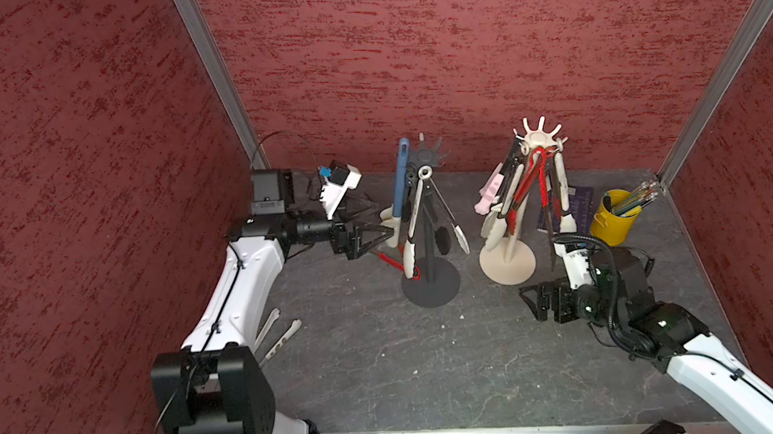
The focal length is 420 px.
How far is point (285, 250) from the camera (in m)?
0.612
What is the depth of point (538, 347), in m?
0.908
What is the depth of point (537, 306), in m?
0.694
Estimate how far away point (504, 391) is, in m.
0.849
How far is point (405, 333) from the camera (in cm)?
92.8
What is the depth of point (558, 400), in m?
0.839
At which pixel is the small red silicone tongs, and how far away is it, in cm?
(541, 152), 70.4 cm
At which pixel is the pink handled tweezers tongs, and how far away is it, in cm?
(489, 194), 80.0 cm
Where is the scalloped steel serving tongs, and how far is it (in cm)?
(495, 223), 82.2 cm
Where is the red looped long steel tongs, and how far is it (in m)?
(546, 154), 0.723 m
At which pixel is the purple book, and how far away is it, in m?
(582, 201), 1.160 m
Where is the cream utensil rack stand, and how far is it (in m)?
(507, 262), 1.038 m
